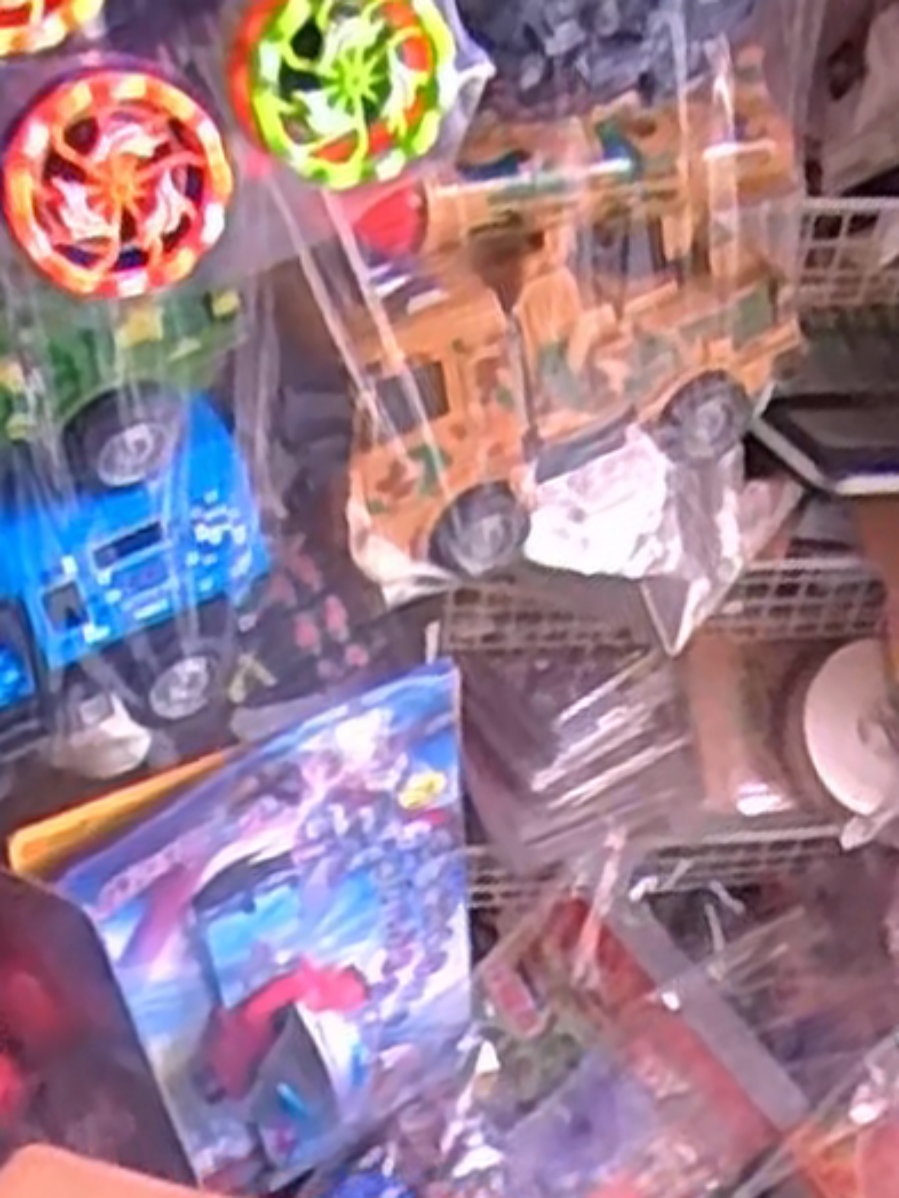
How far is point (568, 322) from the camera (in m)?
0.484
